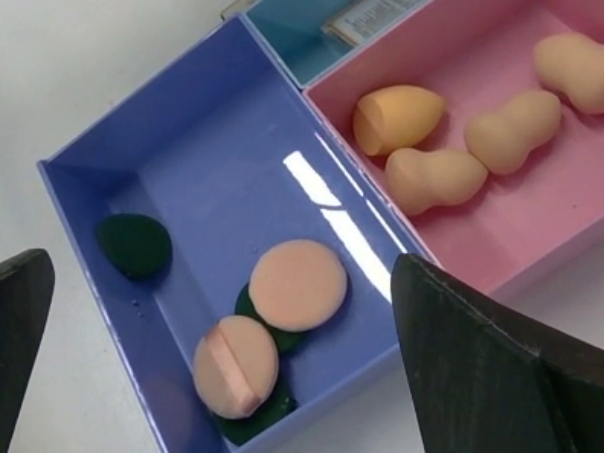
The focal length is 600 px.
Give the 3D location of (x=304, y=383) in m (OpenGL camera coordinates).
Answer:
(0.000, -0.093, -0.363)

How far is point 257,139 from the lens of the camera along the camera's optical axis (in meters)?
0.418

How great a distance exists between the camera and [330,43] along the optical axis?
0.423 metres

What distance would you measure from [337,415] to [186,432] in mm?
88

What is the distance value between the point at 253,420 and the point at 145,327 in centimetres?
8.5

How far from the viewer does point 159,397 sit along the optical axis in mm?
328

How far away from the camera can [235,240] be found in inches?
15.87

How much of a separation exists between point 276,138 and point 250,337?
14.0 cm

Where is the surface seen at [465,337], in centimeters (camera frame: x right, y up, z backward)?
(2.7, -1.9, -10.5)

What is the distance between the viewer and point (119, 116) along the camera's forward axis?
0.383 m

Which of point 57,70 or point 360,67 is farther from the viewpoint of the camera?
point 57,70

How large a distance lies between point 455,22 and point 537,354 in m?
0.314

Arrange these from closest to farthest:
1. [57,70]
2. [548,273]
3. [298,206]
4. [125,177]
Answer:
[548,273]
[298,206]
[125,177]
[57,70]

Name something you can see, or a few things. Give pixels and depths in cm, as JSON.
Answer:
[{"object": "tray", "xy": [200, 165], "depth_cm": 42.5}]

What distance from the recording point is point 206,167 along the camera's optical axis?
42.4cm

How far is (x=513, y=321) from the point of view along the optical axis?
103 mm

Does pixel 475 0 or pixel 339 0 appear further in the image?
pixel 339 0

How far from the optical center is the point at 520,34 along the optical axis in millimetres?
385
